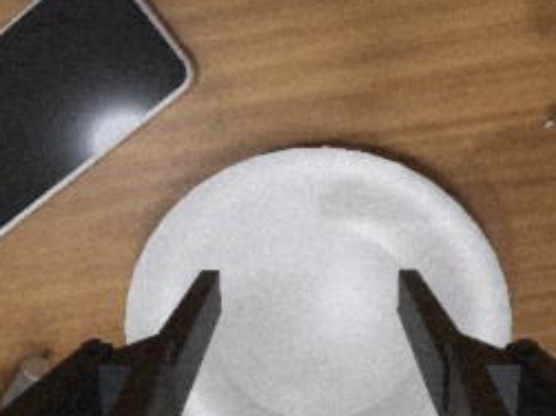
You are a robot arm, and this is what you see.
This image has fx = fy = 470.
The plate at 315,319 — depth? 0.27 meters.
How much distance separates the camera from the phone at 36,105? 0.24 meters.
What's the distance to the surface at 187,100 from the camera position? 0.24 meters.
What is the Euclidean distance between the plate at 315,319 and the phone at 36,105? 0.18 meters.
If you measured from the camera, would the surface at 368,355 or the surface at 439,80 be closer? The surface at 439,80.
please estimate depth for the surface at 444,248 0.24 meters.
